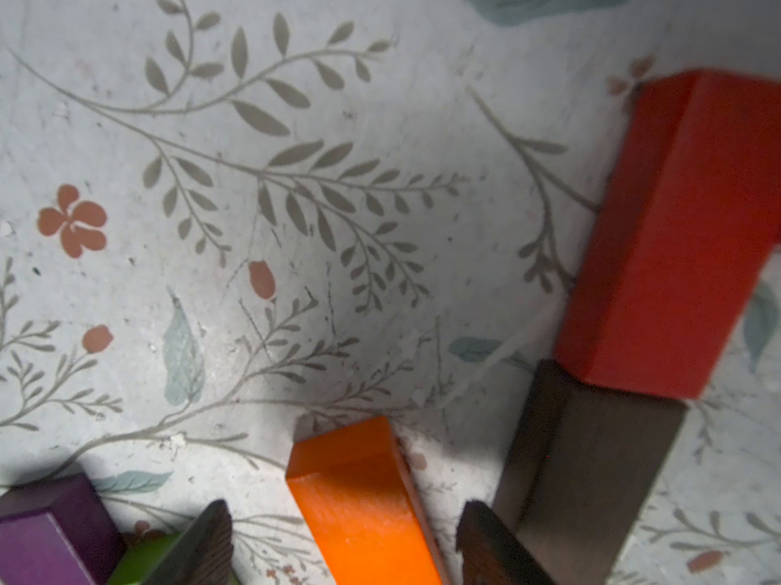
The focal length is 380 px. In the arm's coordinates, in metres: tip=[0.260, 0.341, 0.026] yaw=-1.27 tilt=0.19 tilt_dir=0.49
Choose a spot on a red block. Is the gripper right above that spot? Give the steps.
Red block: at (688, 235)
Where the gripper would land: (354, 510)
Offset right in the image ≈ 0.066 m
Offset up in the image ≈ 0.068 m
Image right, in the arm's axes = (cos(yaw), sin(yaw)) = (cos(-1.27), sin(-1.27)) = (0.296, -0.955)
Image up, in the arm's axes = (-sin(yaw), cos(yaw)) = (0.955, 0.296)
Move = offset right × image right + offset up × image up = 0.066 × (0.296, -0.955) + 0.068 × (0.955, 0.296) = (0.084, -0.043) m
Goal = tip + move = (0.260, 0.341) + (0.084, -0.043) = (0.344, 0.298) m
Distance to move = √(0.084² + (-0.043)²) = 0.094 m
Lined up (within 0.02 m)? 0.094 ≥ 0.02, so no
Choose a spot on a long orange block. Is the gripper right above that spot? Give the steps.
Long orange block: at (371, 535)
Where the gripper would land: (354, 510)
Offset right in the image ≈ 0.005 m
Offset up in the image ≈ -0.008 m
Image right, in the arm's axes = (cos(yaw), sin(yaw)) = (cos(-1.27), sin(-1.27)) = (0.296, -0.955)
Image up, in the arm's axes = (-sin(yaw), cos(yaw)) = (0.955, 0.296)
Move = offset right × image right + offset up × image up = 0.005 × (0.296, -0.955) + (-0.008) × (0.955, 0.296) = (-0.006, -0.007) m
Goal = tip + move = (0.260, 0.341) + (-0.006, -0.007) = (0.254, 0.334) m
Distance to move = √((-0.006)² + (-0.007)²) = 0.009 m
Lined up (within 0.02 m)? 0.009 < 0.02, so yes
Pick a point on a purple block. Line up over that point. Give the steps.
Purple block: at (45, 552)
Where the gripper would land: (354, 510)
Offset right in the image ≈ -0.088 m
Offset up in the image ≈ -0.018 m
Image right, in the arm's axes = (cos(yaw), sin(yaw)) = (cos(-1.27), sin(-1.27)) = (0.296, -0.955)
Image up, in the arm's axes = (-sin(yaw), cos(yaw)) = (0.955, 0.296)
Move = offset right × image right + offset up × image up = -0.088 × (0.296, -0.955) + (-0.018) × (0.955, 0.296) = (-0.043, 0.079) m
Goal = tip + move = (0.260, 0.341) + (-0.043, 0.079) = (0.217, 0.420) m
Distance to move = √((-0.043)² + 0.079²) = 0.090 m
Lined up before the move (within 0.02 m)? 0.090 ≥ 0.02, so no
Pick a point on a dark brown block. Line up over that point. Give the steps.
Dark brown block: at (585, 477)
Where the gripper would land: (354, 510)
Offset right in the image ≈ 0.057 m
Offset up in the image ≈ 0.013 m
Image right, in the arm's axes = (cos(yaw), sin(yaw)) = (cos(-1.27), sin(-1.27)) = (0.296, -0.955)
Image up, in the arm's axes = (-sin(yaw), cos(yaw)) = (0.955, 0.296)
Move = offset right × image right + offset up × image up = 0.057 × (0.296, -0.955) + 0.013 × (0.955, 0.296) = (0.029, -0.051) m
Goal = tip + move = (0.260, 0.341) + (0.029, -0.051) = (0.289, 0.290) m
Distance to move = √(0.029² + (-0.051)²) = 0.059 m
Lined up before the move (within 0.02 m)? 0.059 ≥ 0.02, so no
